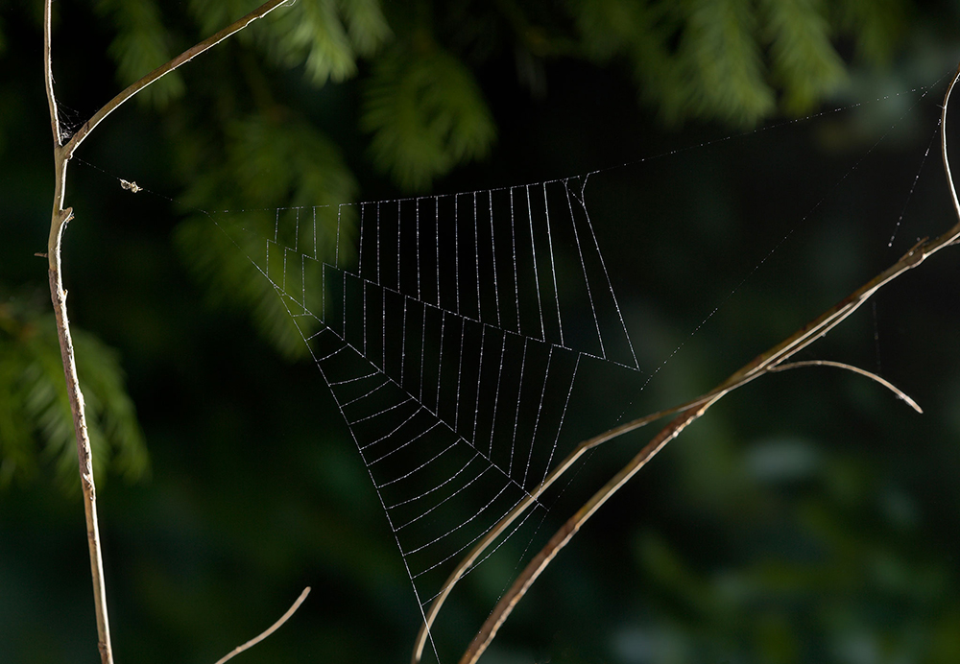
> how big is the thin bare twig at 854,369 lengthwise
0.055 metres.
